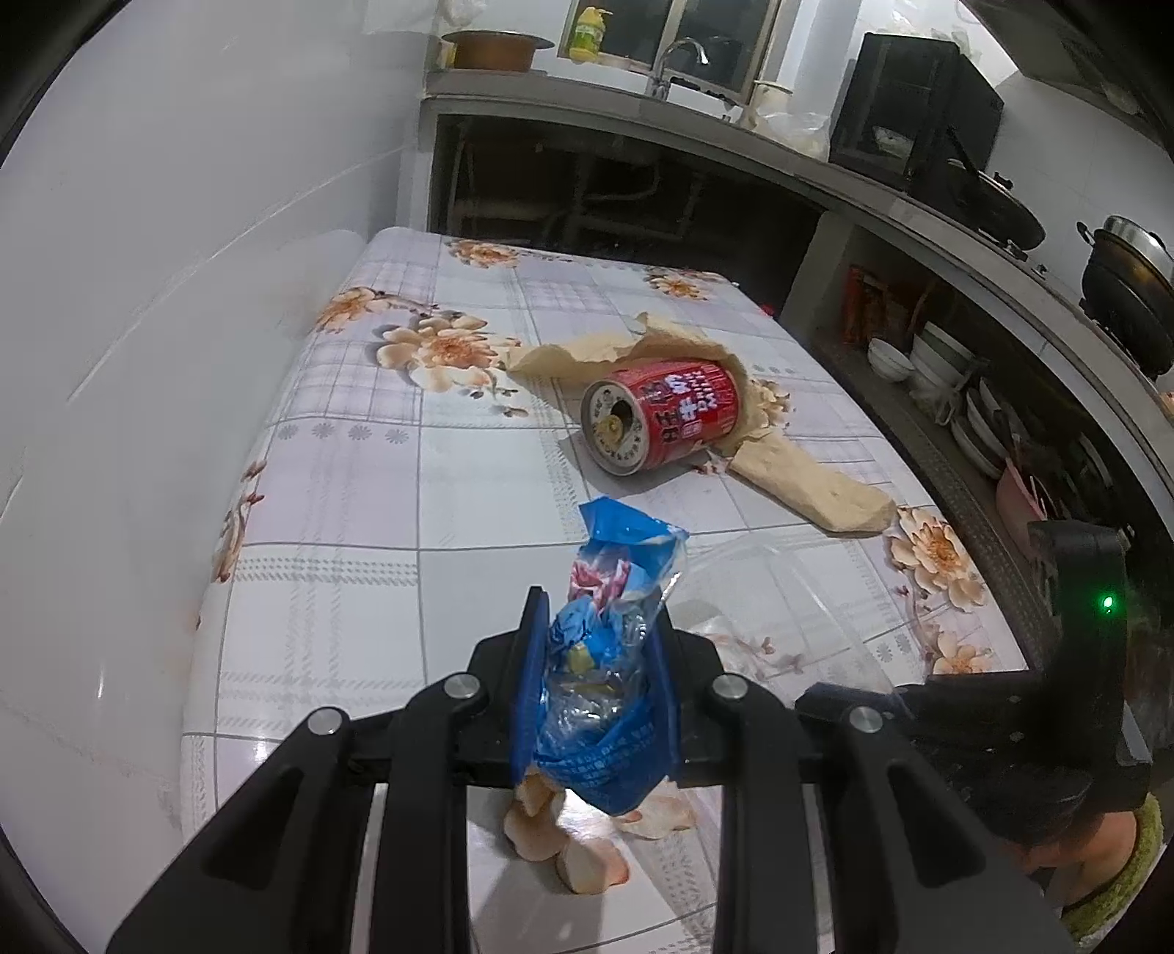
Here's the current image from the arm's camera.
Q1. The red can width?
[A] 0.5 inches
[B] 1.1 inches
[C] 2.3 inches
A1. [C] 2.3 inches

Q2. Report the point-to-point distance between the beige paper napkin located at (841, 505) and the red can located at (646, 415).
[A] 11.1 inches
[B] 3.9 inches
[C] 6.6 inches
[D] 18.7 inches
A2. [C] 6.6 inches

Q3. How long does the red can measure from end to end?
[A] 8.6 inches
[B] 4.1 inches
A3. [B] 4.1 inches

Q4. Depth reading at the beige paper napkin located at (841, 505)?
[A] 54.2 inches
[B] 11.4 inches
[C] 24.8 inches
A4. [B] 11.4 inches

